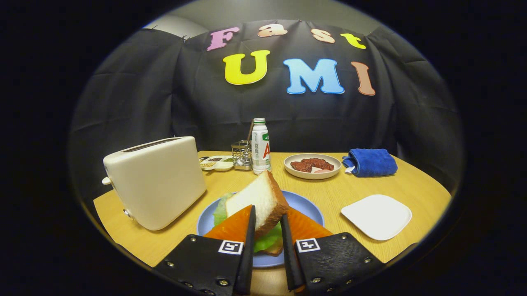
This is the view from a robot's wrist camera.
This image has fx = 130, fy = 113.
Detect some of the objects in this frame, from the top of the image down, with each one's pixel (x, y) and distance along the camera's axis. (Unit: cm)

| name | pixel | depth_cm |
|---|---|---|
| colorful foam letter | [325, 70] | 64.8 |
| colorful foam letter | [233, 75] | 72.5 |
| colorful foam letter | [365, 88] | 62.8 |
| white bottle | [260, 150] | 43.2 |
| metal wire basket | [241, 150] | 50.7 |
| blue towel | [367, 162] | 36.0 |
| round white plate | [337, 163] | 45.5 |
| red meat slice | [322, 164] | 47.7 |
| red meat slice | [299, 166] | 46.9 |
| blue plate | [205, 223] | 17.2 |

